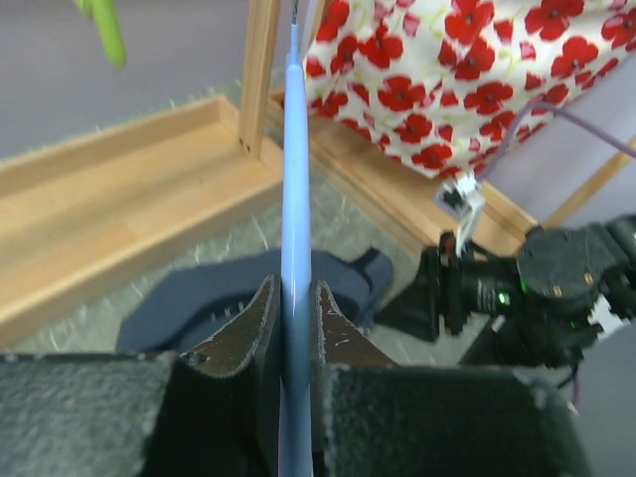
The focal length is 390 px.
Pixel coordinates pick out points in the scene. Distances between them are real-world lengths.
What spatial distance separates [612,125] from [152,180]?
0.735 meters

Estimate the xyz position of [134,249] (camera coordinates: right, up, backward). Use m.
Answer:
(-0.234, -0.011, -0.497)

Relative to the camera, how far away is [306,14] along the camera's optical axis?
878 mm

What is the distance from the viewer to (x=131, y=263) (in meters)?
0.503

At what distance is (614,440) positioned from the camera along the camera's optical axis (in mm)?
540

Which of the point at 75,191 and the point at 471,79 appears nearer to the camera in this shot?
the point at 471,79

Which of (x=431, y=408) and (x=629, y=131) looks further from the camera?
(x=629, y=131)

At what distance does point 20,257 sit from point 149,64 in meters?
0.394

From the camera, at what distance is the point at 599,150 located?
62.8 cm

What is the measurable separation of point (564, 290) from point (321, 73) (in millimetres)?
379

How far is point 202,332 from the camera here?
0.466 metres

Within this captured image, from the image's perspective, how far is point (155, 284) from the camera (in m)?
0.498

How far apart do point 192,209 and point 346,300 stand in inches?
11.48

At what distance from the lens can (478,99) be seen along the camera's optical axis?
551mm

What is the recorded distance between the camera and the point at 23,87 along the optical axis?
0.569 metres

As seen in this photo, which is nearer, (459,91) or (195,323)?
(195,323)

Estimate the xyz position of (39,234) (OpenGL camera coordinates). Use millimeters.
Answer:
(-385, 10, -534)
